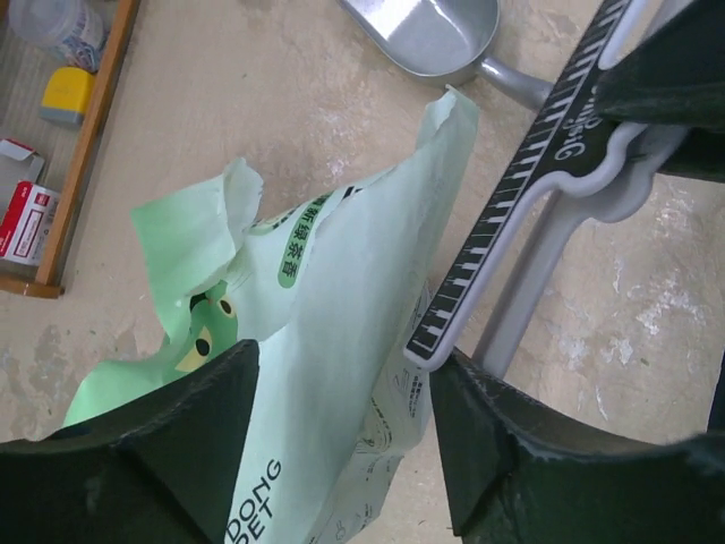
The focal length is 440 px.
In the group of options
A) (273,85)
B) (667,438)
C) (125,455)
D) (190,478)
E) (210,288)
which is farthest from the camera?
(273,85)

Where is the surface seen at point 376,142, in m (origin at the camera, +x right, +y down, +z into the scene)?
(0.007, -0.105, 0.346)

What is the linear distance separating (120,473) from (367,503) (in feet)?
0.64

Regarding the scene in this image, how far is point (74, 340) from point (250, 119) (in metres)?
0.26

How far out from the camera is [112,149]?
16.01 inches

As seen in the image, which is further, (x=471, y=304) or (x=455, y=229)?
(x=455, y=229)

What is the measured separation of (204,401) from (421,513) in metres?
0.27

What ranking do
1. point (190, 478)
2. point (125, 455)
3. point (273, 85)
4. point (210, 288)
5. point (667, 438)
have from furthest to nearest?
point (273, 85) → point (667, 438) → point (210, 288) → point (190, 478) → point (125, 455)

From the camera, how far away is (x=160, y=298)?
234 millimetres

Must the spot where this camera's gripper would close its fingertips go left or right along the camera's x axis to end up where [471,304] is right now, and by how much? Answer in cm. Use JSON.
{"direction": "right", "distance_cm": 3.4}

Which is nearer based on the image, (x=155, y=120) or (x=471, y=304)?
(x=471, y=304)

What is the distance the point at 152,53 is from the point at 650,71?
44.3cm

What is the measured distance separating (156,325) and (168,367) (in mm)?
187

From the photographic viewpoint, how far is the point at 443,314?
4.52 inches

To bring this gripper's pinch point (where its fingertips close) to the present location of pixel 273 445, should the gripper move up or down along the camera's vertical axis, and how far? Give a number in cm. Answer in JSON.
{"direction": "down", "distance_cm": 3.8}

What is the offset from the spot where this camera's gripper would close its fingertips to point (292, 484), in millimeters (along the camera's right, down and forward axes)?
(-20, 53, 15)

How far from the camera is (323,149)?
35.6cm

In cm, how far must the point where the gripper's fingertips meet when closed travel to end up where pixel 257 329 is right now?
8.7

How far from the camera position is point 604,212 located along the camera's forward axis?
0.343 feet

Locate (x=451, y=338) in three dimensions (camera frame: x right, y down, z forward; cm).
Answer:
(2.1, 1.6, 11.0)

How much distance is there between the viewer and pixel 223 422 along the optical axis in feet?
0.36

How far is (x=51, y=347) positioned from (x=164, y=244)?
0.25 metres

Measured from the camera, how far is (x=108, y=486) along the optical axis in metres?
0.06

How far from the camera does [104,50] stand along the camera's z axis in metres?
0.40

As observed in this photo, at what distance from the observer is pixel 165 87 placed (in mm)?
399

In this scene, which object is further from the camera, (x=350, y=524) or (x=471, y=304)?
(x=350, y=524)

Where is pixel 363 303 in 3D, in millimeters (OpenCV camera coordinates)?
(-2, 9, 146)
